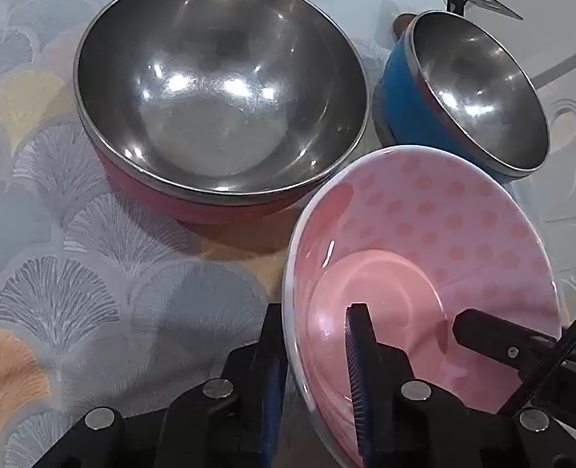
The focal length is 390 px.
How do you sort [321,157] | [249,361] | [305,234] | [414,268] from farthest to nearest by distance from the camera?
[414,268]
[321,157]
[305,234]
[249,361]

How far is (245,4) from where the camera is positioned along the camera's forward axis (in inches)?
6.17

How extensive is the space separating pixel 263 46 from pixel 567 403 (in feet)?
0.63

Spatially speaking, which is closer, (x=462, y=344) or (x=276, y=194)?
(x=276, y=194)

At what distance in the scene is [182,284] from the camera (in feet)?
0.54

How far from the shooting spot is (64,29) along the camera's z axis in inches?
7.01

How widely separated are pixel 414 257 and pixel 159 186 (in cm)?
13.8

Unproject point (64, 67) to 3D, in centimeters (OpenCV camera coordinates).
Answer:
(-12.5, -8.9, 17.3)

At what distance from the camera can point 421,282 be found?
7.93 inches

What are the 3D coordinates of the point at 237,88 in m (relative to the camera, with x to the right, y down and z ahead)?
(-0.025, -0.070, 0.177)

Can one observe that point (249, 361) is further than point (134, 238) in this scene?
No

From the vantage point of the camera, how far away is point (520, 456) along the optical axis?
0.06 meters

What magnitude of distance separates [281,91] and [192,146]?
0.05 m

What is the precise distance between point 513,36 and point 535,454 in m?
0.49

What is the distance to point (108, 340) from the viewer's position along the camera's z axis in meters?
0.14

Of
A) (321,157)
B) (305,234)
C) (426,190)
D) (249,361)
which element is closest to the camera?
(249,361)

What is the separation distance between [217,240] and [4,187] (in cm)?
10.8

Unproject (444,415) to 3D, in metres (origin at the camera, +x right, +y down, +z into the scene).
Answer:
(0.031, 0.038, 0.069)

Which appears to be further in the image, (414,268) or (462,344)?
(414,268)

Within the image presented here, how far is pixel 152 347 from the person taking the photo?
5.90 inches

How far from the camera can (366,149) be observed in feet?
0.73

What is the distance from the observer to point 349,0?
29.8 centimetres

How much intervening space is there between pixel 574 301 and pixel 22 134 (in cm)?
45.1
